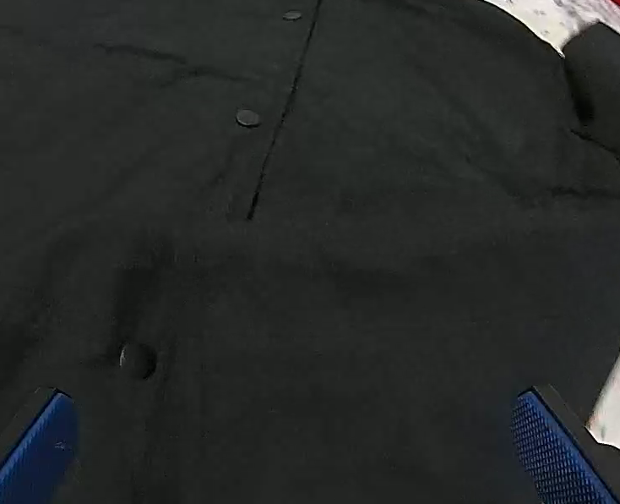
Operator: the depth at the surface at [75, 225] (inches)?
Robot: 8.8 inches.
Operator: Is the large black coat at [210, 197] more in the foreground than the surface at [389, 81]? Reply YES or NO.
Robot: YES.
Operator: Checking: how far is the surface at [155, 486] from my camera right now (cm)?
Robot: 17.0 centimeters.
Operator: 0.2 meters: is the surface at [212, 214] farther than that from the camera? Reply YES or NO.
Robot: YES.
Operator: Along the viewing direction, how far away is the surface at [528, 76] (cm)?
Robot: 44.4 centimeters.
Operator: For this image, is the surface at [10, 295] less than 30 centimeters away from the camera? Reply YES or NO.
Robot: YES.
